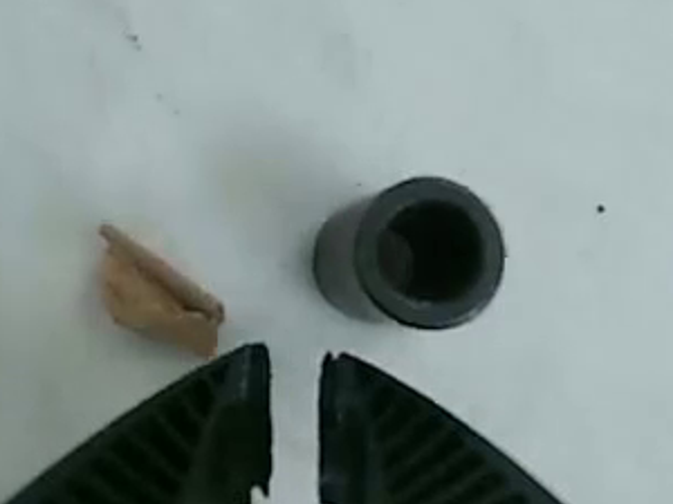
(1) the depth at the spot at pixel 404,68, in cm?
Solution: 15.5
(2) At what distance from the camera does the spot at pixel 620,137 appear, in cm?
Solution: 15.9
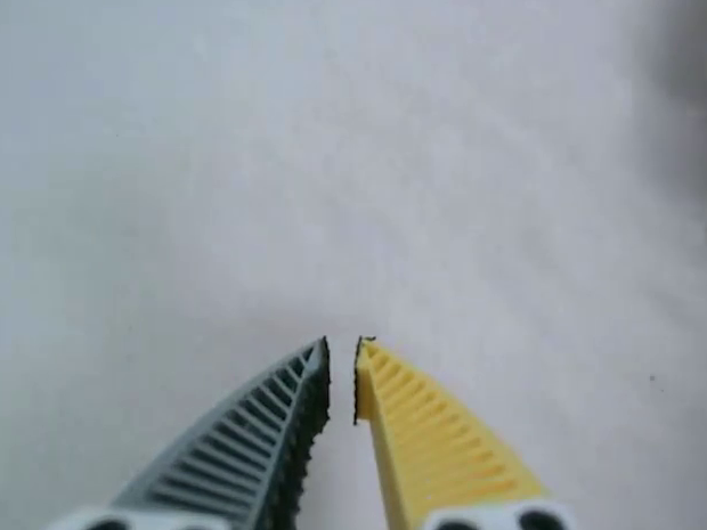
(3) the depth at the spot at pixel 489,399, in cm?
Solution: 17.3
(4) At what distance from the camera does the spot at pixel 48,508 appear, in cm?
Solution: 16.0
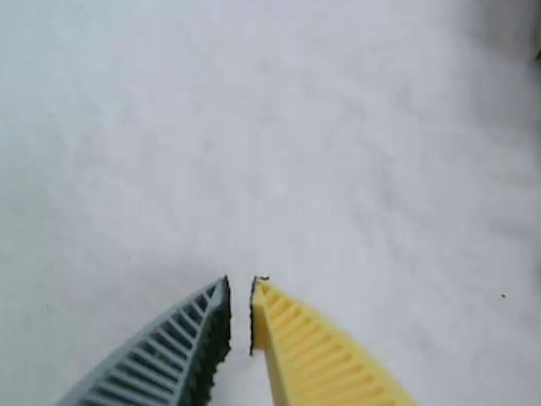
(5) the depth at the spot at pixel 315,304, in cm?
Solution: 16.1
(6) At what distance from the camera does the spot at pixel 525,53 appear, in cm?
Solution: 18.2
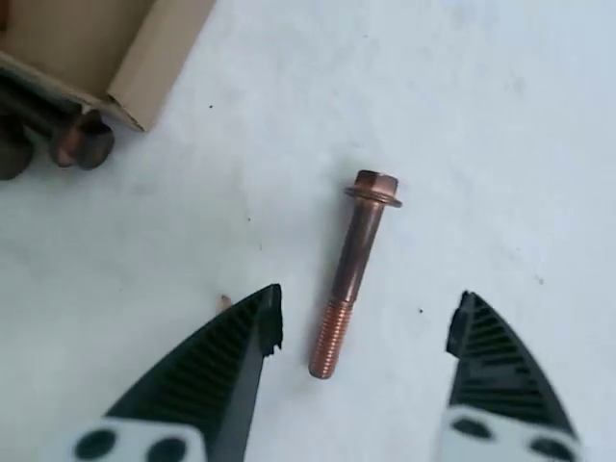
(7) the depth at the spot at pixel 513,383, in cm?
Solution: 9.0
(8) At what distance from the camera does the spot at pixel 579,102 appear, in cm?
Solution: 17.3
